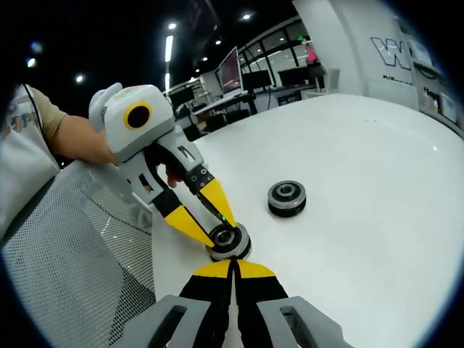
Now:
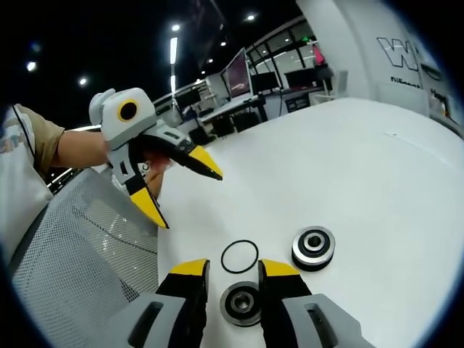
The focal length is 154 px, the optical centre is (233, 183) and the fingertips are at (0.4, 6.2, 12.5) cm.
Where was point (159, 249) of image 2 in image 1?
[153, 233]
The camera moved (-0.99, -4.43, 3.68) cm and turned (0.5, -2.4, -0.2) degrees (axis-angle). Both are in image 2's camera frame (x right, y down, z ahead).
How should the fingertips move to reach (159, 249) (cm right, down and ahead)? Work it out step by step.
In image 1: (153, 233)
Lens distortion: too large to triangulate
Depth by eye ≈ 20.4 cm
Right of the camera ≈ -11.7 cm
Down from the camera ≈ 10.3 cm
Offset = (right, down, depth) - fingertips = (-11.7, 10.3, 20.4) - (0.4, 6.2, 12.5) = (-12.1, 4.1, 7.9) cm
Would the fingertips close on that exact spot? no
